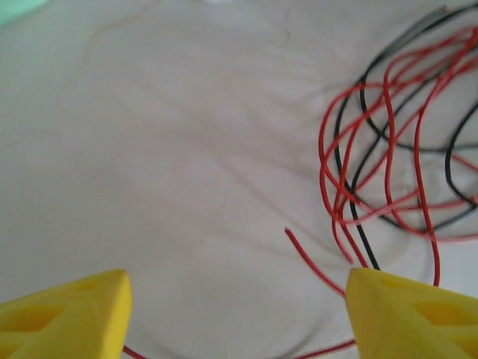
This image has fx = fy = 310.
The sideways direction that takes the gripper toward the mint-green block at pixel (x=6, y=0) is left.
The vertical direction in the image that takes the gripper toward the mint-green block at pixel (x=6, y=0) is up.
